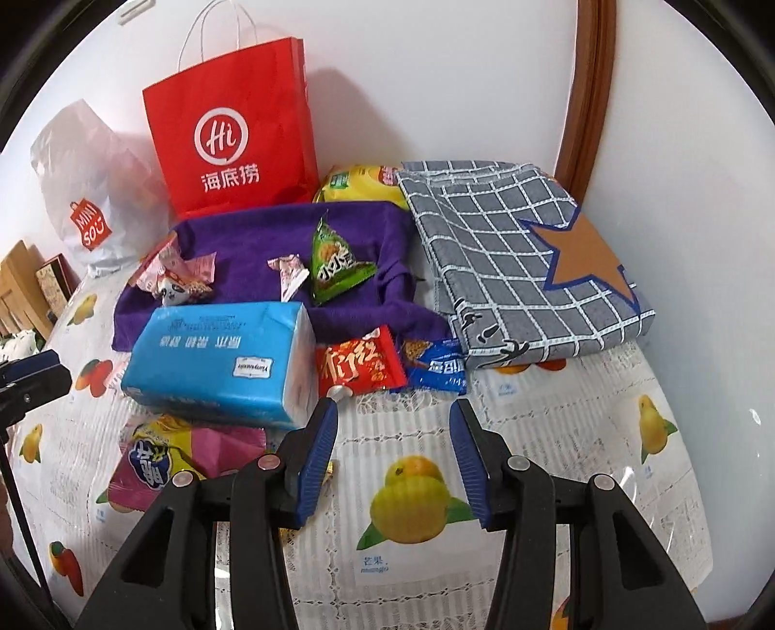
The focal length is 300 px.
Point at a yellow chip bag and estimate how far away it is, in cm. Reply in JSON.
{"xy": [364, 182], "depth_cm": 39.6}
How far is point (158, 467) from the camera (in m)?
0.122
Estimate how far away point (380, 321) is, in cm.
24.4
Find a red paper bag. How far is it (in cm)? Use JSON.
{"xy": [233, 131], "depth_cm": 28.0}
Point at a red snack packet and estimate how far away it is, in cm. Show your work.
Pixel: (359, 369)
Edge pixels: (319, 379), (398, 355)
Size in the image = sqrt((398 - 319)^2 + (379 - 355)^2) = 83 px
True size ≈ 6.5 cm
Distance from the camera = focal length * true size / size in the image = 300 * 6.5 / 83 = 23.5 cm
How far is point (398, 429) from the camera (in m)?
0.213
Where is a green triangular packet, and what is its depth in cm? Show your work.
Pixel: (334, 264)
Edge pixels: (311, 287), (348, 245)
Size in the image = sqrt((348 - 311)^2 + (287 - 245)^2) = 56 px
True size ≈ 5.5 cm
Distance from the camera = focal length * true size / size in the image = 300 * 5.5 / 56 = 29.5 cm
